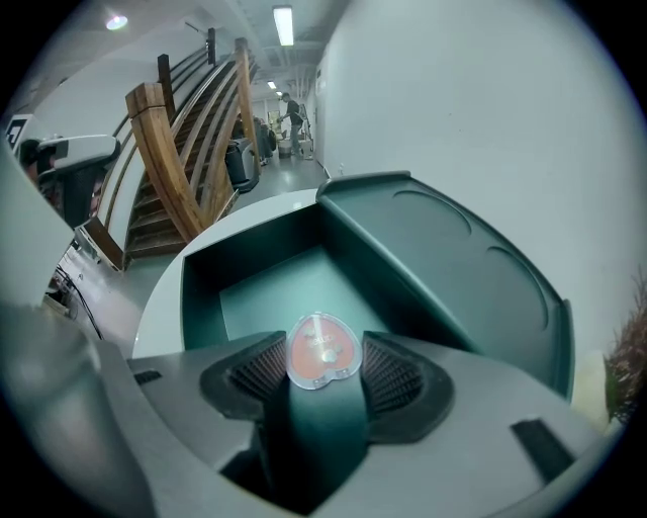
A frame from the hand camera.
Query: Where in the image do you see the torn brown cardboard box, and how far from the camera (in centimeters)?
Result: I can't answer that: there isn't a torn brown cardboard box in the photo.
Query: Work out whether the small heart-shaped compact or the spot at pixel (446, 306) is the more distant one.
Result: the small heart-shaped compact
